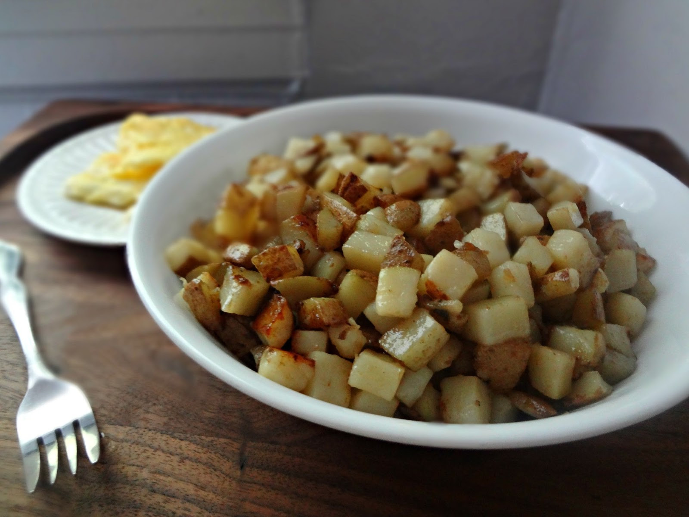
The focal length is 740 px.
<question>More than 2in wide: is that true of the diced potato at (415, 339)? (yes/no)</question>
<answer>No.</answer>
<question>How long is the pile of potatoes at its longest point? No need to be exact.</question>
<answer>7in.</answer>
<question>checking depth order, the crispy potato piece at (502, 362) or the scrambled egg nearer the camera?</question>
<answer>The crispy potato piece.</answer>
